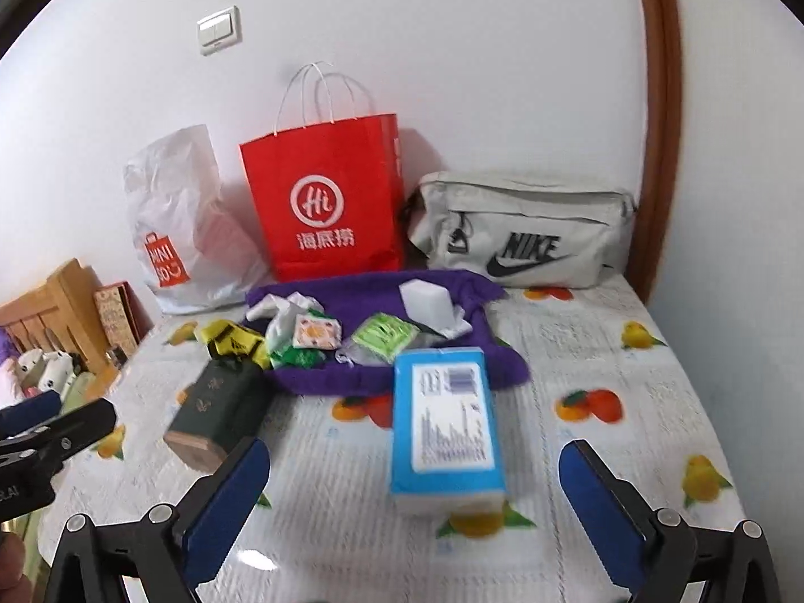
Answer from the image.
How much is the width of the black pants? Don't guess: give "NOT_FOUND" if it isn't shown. NOT_FOUND
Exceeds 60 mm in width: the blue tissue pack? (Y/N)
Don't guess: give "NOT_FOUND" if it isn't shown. Y
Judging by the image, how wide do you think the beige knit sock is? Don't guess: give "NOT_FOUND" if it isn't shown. NOT_FOUND
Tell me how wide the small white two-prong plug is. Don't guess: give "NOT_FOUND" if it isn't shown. NOT_FOUND
